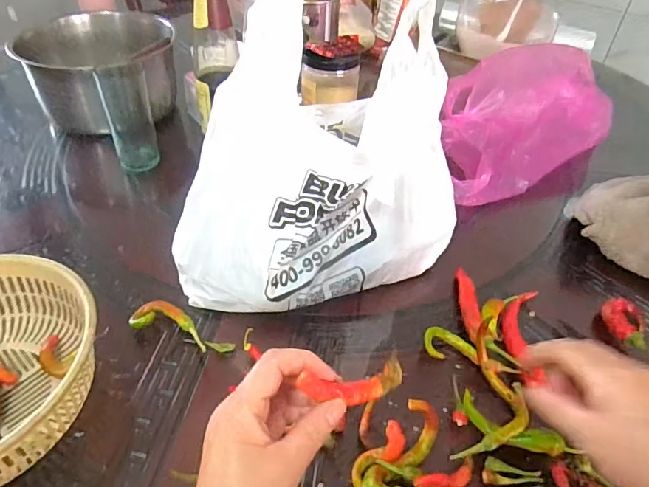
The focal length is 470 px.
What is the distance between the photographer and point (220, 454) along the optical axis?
259 millimetres

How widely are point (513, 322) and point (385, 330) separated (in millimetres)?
123

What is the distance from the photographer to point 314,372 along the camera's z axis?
11.37 inches

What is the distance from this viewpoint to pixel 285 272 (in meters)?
0.428

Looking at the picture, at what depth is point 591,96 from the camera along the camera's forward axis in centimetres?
69.0

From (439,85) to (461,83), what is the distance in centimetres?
23.7

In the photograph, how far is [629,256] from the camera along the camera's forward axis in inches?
19.98

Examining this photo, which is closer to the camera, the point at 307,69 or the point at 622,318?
the point at 622,318

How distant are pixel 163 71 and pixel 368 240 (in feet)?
1.483

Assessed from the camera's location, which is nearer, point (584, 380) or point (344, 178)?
point (584, 380)

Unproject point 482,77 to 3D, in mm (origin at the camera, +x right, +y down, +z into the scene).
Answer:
(216, -227, 639)

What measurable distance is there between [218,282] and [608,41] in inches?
48.80

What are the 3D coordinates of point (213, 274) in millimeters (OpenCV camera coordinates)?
(-98, 28, 418)

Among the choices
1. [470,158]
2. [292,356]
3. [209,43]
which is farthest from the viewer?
[470,158]

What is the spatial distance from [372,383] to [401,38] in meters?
0.269

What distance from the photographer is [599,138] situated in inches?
26.02

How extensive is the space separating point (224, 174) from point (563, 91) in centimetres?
54.6

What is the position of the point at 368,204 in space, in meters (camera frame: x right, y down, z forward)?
(0.043, -0.038, 0.463)

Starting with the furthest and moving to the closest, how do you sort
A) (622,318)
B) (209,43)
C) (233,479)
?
1. (209,43)
2. (622,318)
3. (233,479)

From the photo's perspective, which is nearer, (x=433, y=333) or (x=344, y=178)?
(x=344, y=178)

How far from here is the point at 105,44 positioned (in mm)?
747

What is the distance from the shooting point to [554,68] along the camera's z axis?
656mm

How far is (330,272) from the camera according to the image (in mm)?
449
